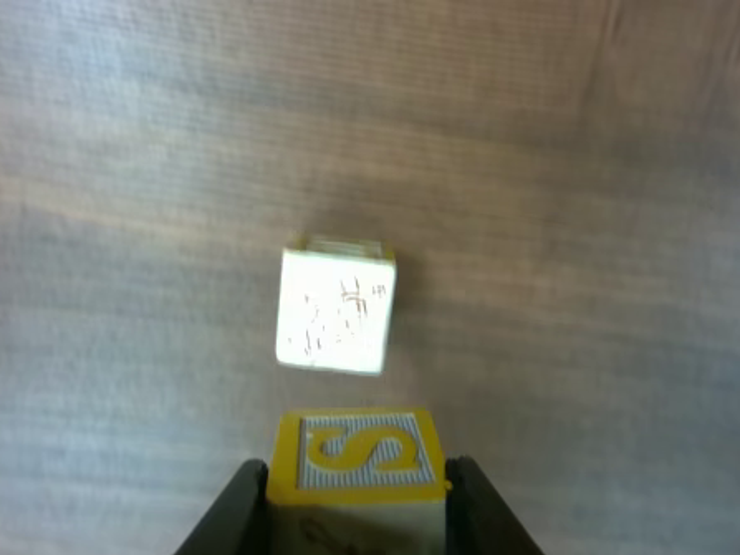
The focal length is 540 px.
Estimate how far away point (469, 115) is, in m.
0.157
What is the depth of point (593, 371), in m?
0.178
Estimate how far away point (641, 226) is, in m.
0.165
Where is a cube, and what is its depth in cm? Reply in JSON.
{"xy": [338, 272], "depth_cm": 13.9}
